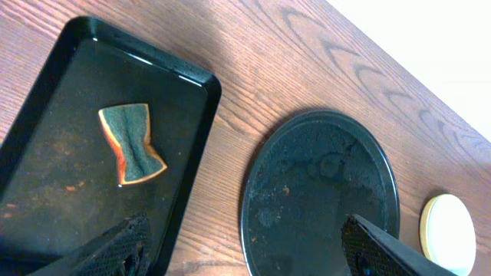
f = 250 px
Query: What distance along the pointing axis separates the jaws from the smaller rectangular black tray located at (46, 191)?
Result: Approximately 144 mm.
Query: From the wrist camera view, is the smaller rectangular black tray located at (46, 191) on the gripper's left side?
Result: Yes.
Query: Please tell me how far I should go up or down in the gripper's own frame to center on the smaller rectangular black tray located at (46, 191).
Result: Down 97 mm.
